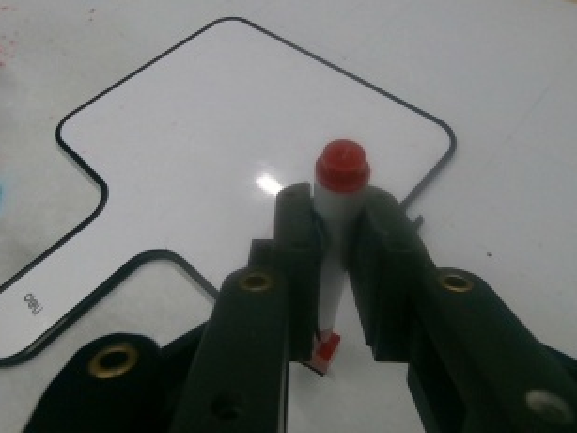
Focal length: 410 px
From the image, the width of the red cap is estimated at 1.1 centimeters.
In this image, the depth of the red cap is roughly 8.5 centimeters.
